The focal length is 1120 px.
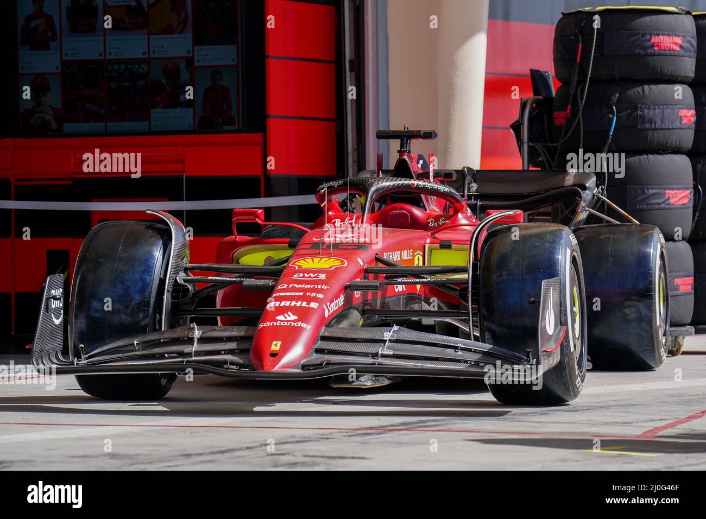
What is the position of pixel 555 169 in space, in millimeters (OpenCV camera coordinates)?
(1761, -785, 9750)

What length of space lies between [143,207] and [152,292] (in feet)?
18.1

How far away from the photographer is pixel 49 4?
38.1ft

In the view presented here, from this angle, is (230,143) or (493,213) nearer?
(493,213)

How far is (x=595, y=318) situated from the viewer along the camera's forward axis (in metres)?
7.75

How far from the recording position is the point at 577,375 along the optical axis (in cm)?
571

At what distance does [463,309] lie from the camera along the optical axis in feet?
22.2

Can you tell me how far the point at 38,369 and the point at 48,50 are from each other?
6845mm

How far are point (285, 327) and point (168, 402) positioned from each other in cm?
101

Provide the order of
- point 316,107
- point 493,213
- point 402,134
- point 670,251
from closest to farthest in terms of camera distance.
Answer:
point 493,213 → point 402,134 → point 670,251 → point 316,107

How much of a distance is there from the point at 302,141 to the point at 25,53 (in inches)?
119

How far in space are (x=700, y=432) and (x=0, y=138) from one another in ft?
29.3

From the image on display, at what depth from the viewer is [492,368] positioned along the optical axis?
512 cm

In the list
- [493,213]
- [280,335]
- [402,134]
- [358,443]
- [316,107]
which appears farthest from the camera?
[316,107]

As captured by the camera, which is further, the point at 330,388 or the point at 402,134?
the point at 402,134

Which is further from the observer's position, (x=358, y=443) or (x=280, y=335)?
(x=280, y=335)

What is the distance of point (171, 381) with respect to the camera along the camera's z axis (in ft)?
20.4

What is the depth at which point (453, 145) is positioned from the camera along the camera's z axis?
1141cm

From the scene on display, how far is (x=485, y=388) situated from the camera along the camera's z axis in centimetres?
661

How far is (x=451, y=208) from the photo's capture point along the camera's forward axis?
854 centimetres

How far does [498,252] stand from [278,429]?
152 centimetres

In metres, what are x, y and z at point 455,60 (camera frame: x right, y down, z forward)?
(1.05, -2.02, 11.42)

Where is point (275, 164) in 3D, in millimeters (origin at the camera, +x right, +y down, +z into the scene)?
(-786, -969, 11414)
